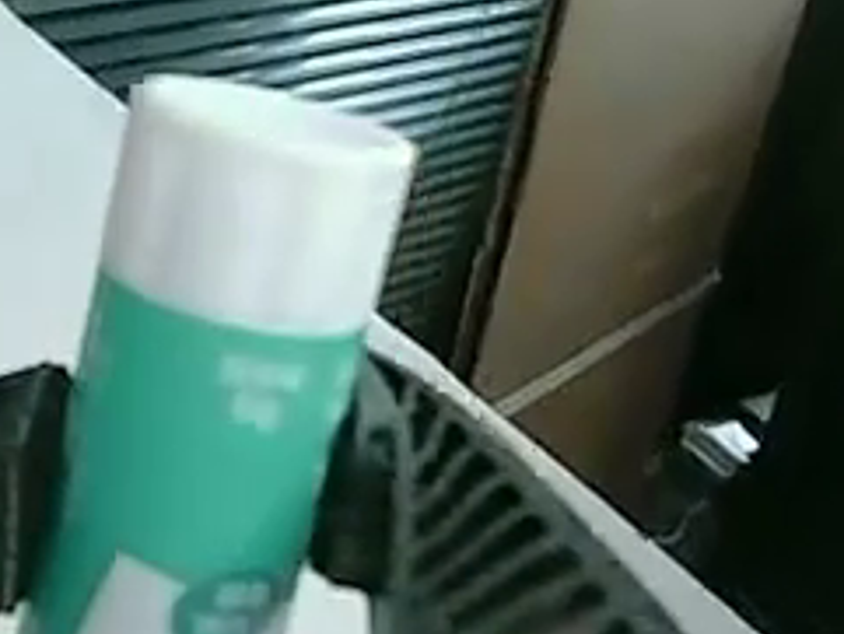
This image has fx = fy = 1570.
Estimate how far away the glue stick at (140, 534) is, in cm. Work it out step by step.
Real size ~ 2.0 cm
Edges: (52, 515), (302, 570)
Size in pixels = sqrt((302 - 52)**2 + (570 - 515)**2) = 256 px
Depth = focal length * real size / size in pixels = 1570 * 2.0 / 256 = 12.3 cm
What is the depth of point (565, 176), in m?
1.306
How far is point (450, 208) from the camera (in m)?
1.404
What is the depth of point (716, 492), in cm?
81.0
